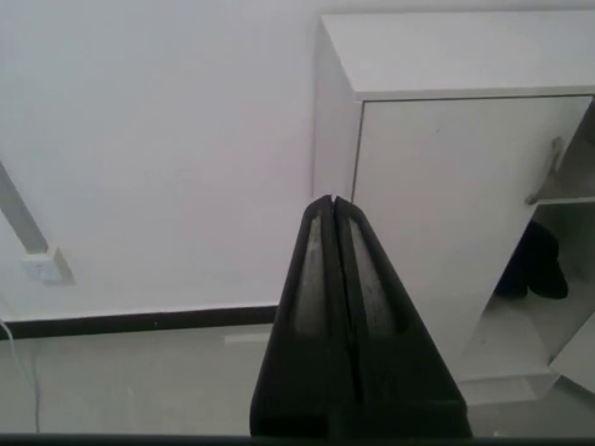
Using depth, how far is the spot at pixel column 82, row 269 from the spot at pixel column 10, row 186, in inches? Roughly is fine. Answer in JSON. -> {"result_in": 8}
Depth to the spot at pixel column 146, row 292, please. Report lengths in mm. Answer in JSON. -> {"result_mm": 835}
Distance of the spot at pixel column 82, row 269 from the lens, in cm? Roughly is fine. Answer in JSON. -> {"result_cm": 77}
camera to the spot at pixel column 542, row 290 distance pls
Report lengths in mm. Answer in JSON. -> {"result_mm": 638}
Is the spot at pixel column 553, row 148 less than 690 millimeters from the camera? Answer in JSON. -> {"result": true}
